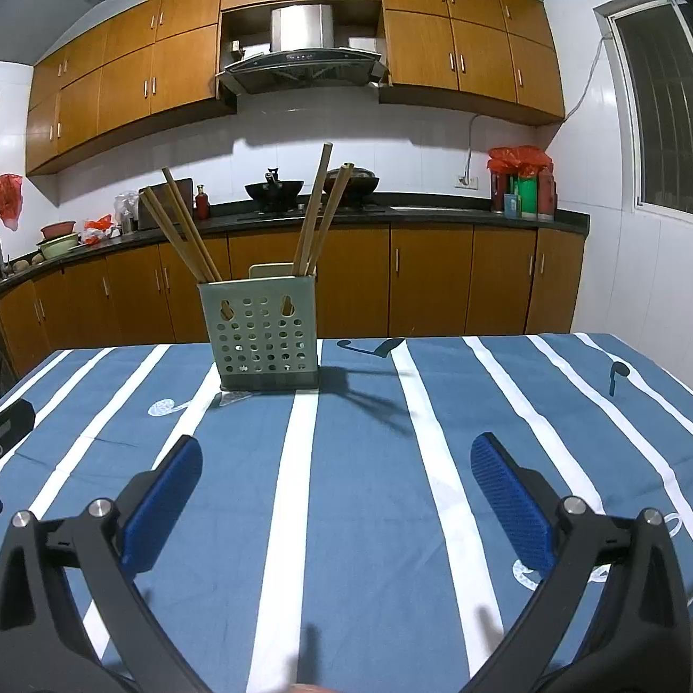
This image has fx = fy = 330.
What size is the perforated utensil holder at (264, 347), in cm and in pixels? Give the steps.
Actual size ~ 15.9 cm
Opposite edges: (255, 265), (261, 390)
Size in pixels = sqrt((261 - 255)**2 + (390 - 265)**2) = 125 px
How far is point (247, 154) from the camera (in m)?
1.741
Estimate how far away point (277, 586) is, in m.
0.179
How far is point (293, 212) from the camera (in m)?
1.518
